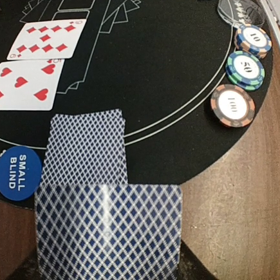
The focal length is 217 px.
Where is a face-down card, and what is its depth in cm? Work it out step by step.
Pixel: (86, 146)
Endpoints: (46, 150), (124, 146)
Size in the image = √((124 - 46)² + (150 - 146)²) = 78 px
Real size ≈ 6.4 cm
Depth = focal length · real size / size in the image = 217 · 6.4 / 78 = 17.8 cm
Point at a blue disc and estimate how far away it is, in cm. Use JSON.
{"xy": [19, 172], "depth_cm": 17.1}
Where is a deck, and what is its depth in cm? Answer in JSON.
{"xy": [106, 228], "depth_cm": 6.8}
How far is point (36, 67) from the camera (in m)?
0.21
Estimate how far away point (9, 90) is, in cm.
20.8
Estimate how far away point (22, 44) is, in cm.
22.9
